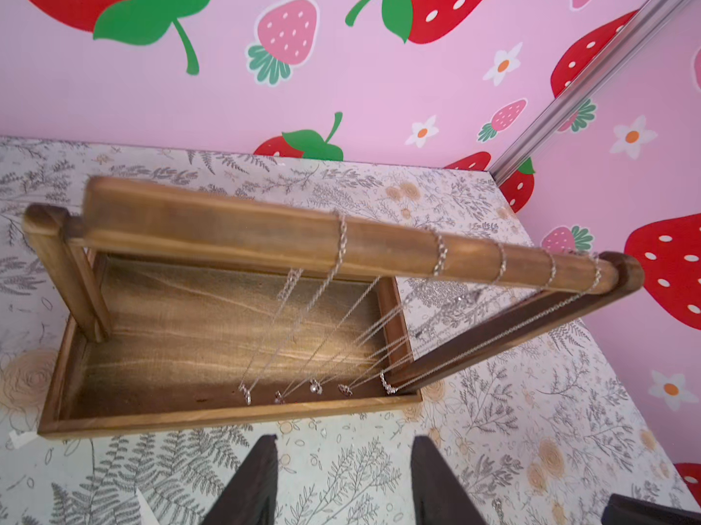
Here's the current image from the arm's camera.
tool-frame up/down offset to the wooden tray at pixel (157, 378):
Down 4.5 inches.
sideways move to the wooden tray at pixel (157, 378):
Left 6.3 inches.
